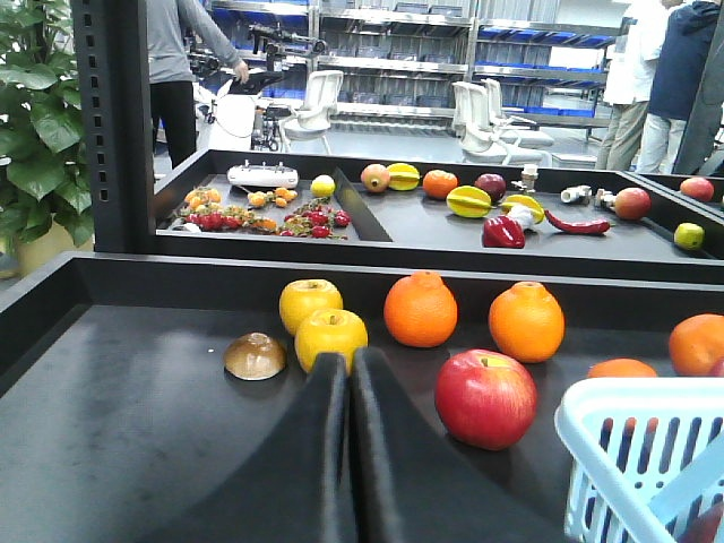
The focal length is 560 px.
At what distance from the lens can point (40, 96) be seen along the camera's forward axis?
6.081 feet

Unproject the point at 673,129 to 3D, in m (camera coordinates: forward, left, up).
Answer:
(2.949, -1.681, 0.607)

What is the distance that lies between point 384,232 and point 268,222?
0.739 feet

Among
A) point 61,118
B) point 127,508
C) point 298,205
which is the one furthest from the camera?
point 61,118

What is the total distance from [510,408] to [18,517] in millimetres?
402

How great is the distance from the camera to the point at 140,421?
53.4cm

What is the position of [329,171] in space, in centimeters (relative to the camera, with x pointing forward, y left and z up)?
(147.9, 5.5, 19.7)

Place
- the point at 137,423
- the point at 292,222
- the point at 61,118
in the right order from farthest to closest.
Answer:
1. the point at 61,118
2. the point at 292,222
3. the point at 137,423

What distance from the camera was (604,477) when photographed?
30.0 centimetres

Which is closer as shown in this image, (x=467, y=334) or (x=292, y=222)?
(x=467, y=334)

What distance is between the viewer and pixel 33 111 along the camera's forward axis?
1.805 meters

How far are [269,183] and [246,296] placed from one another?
0.604 metres

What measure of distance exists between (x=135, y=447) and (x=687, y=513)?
438mm

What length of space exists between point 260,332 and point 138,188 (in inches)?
10.63

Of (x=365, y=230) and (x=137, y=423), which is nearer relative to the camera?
(x=137, y=423)

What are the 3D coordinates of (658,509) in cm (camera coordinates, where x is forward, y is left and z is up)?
(39.4, -21.5, -18.4)

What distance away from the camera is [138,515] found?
1.412ft

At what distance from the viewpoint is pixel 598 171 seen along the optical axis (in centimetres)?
155.4

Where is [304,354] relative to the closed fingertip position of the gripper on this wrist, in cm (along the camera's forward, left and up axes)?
(48.7, 5.0, -8.8)

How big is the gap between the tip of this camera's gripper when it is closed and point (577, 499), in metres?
0.339

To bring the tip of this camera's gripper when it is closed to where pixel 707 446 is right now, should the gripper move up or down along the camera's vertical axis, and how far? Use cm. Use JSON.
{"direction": "down", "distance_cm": 10.7}

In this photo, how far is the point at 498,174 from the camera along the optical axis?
1485mm

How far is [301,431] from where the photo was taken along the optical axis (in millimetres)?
84

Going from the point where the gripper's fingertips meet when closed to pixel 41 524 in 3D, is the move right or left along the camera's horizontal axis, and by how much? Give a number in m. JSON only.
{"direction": "left", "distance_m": 0.228}

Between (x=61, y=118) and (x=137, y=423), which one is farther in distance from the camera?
(x=61, y=118)

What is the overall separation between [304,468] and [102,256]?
753 mm

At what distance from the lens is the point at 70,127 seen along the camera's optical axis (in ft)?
6.132
